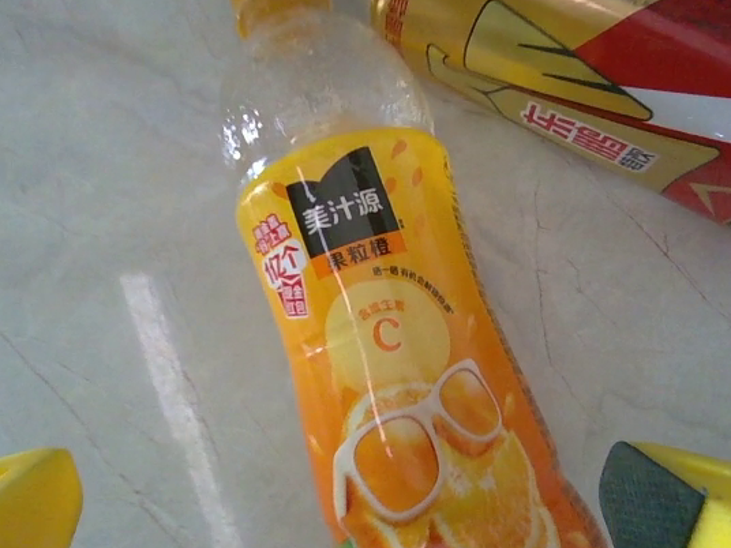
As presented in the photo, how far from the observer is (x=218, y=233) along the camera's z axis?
191 millimetres

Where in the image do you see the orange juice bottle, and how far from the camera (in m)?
(379,394), 0.116 m

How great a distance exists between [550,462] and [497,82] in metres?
0.100

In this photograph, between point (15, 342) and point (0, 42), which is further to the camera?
point (0, 42)

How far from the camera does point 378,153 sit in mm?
127

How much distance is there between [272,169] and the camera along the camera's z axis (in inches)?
5.17

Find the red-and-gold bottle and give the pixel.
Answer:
(584, 53)

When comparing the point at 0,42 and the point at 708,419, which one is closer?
the point at 708,419

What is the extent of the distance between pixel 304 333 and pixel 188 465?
8.3 centimetres

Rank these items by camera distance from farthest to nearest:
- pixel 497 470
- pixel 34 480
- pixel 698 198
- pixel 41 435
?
pixel 41 435, pixel 698 198, pixel 497 470, pixel 34 480

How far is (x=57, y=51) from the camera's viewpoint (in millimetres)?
215

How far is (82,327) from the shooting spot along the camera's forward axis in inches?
7.44

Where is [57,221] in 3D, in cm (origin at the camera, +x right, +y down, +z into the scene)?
(-11.9, -2.0, 19.9)

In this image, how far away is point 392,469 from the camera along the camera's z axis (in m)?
0.112

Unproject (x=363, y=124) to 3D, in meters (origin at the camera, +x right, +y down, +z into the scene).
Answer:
(-0.001, -0.037, 0.133)

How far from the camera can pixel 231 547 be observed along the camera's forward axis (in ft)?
0.554

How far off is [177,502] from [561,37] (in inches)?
6.99

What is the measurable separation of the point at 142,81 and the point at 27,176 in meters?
0.060

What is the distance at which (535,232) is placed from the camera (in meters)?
0.181
